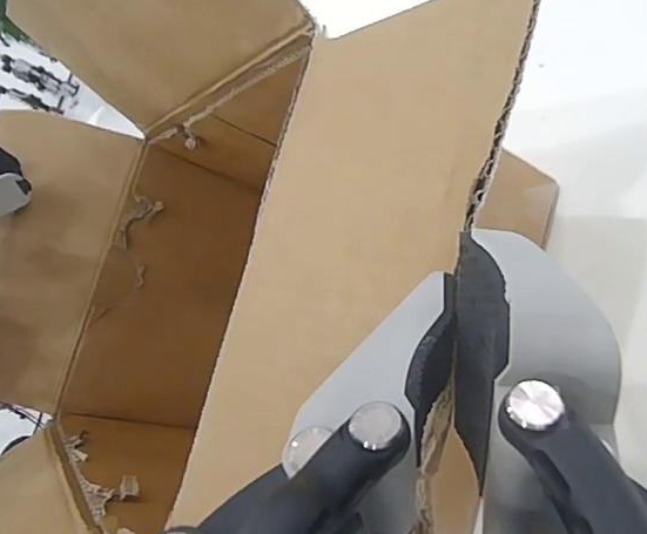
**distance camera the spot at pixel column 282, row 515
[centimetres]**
7.4 cm.

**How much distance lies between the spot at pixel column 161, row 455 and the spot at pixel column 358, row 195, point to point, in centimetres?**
29.4 cm.

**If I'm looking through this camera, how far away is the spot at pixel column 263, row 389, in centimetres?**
19.7 cm.

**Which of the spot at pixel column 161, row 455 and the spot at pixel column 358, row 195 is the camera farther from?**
The spot at pixel column 161, row 455.

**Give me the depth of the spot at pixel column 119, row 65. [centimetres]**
37.9 cm.

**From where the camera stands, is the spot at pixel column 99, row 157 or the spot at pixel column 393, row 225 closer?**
The spot at pixel column 393, row 225.

